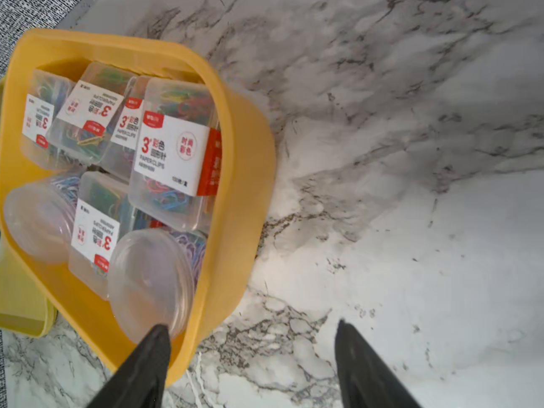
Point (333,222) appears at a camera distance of 163 mm.
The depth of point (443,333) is 142 mm.
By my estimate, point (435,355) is 144 mm from the camera.
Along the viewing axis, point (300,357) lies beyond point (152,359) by 97 mm.
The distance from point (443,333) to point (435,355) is 11 mm.
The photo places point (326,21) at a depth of 158 mm.
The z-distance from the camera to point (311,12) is 162 mm.
